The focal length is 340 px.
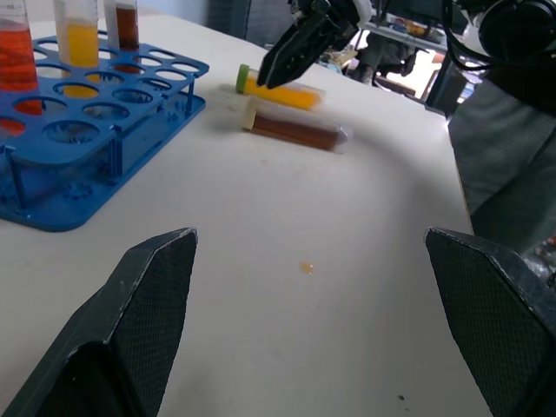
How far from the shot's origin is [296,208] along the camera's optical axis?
0.263 m

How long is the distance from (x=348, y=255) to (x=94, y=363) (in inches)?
7.54

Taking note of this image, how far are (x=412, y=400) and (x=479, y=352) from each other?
0.100 meters

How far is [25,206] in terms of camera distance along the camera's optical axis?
0.608 ft

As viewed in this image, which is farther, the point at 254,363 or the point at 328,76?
the point at 328,76

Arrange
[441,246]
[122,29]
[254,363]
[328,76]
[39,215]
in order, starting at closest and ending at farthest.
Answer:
[441,246], [254,363], [39,215], [122,29], [328,76]

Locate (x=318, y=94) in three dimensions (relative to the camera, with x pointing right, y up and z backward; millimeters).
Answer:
(49, 150, -448)

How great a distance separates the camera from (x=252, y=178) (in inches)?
11.11

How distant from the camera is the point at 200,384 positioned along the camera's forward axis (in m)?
0.139

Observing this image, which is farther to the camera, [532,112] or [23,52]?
[532,112]

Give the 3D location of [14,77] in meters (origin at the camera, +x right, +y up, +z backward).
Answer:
(-0.165, 0.081, -0.209)

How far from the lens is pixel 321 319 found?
18.2 centimetres

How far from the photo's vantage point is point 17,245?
0.173 meters

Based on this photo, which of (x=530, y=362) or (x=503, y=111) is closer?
(x=530, y=362)

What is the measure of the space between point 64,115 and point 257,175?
0.142 meters

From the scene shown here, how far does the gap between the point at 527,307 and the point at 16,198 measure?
0.219 m

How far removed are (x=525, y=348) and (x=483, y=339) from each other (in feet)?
0.040

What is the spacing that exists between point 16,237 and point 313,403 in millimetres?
170

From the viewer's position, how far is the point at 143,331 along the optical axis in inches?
2.61

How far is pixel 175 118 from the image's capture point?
1.053 ft

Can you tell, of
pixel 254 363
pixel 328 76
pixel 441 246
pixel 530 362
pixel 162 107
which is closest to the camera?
pixel 530 362

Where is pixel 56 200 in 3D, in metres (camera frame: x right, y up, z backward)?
(-0.133, 0.005, -0.200)

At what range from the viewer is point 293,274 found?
20.4cm
